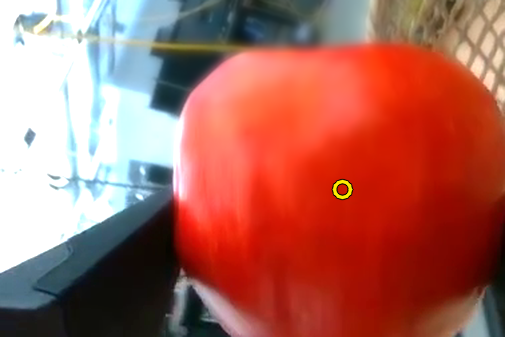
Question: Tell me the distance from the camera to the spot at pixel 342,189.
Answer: 2.7 in.

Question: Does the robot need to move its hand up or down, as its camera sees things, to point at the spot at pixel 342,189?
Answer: Up.

